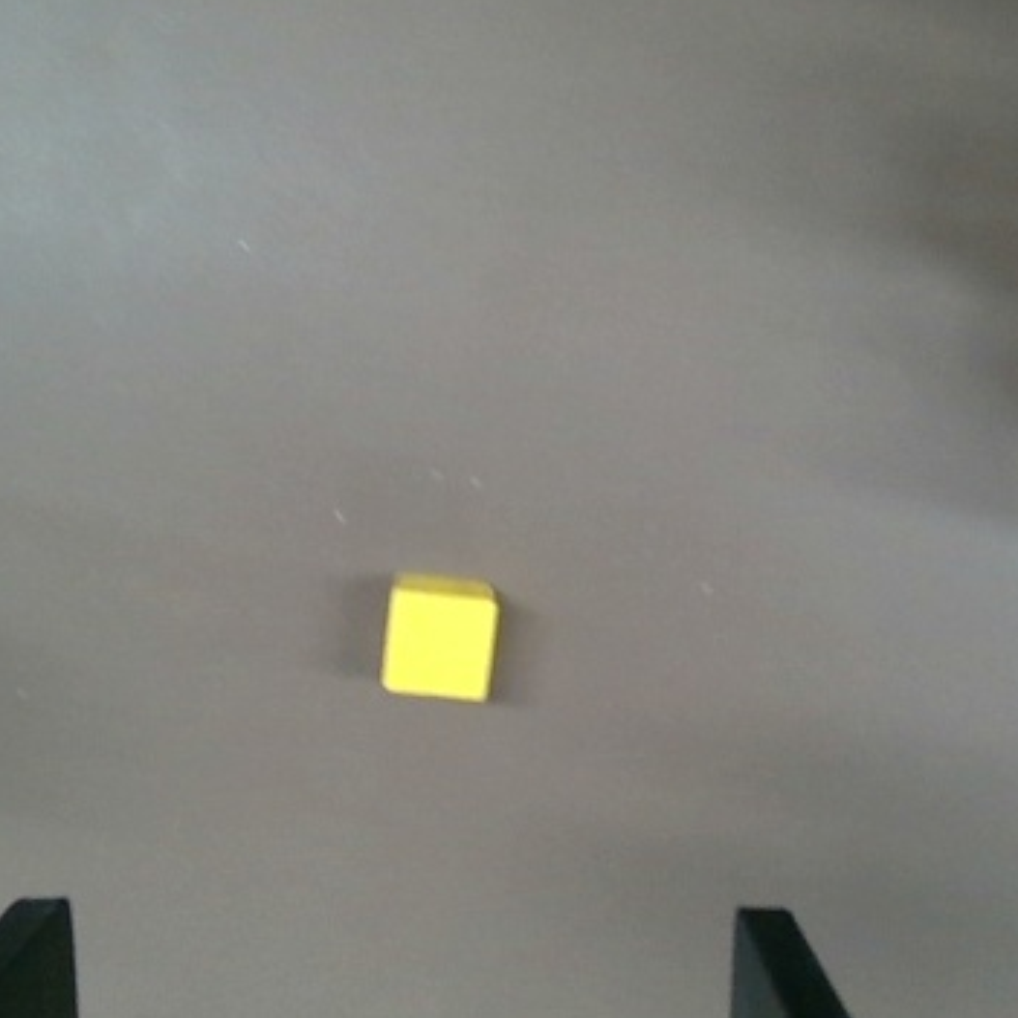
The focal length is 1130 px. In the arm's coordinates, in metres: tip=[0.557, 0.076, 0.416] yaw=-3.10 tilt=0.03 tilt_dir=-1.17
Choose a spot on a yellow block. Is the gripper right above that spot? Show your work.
Yellow block: at (439, 630)
Going straight down, the gripper lands at: (468, 568)
Gap right in the image ≈ -0.013 m
Gap up in the image ≈ -0.023 m
Image right, in the arm's axes = (cos(yaw), sin(yaw)) = (cos(-3.10), sin(-3.10)) = (-0.999, -0.042)
Image up, in the arm's axes = (-sin(yaw), cos(yaw)) = (0.042, -0.999)
Move = gap right × image right + gap up × image up = -0.013 × (-0.999, -0.042) + (-0.023) × (0.042, -0.999) = (0.012, 0.024) m
Goal = tip + move = (0.557, 0.076) + (0.012, 0.024) = (0.569, 0.100) m
Length of the move = √(0.012² + 0.024²) = 0.027 m
Lined up (within 0.02 m)? 0.027 ≥ 0.02, so no
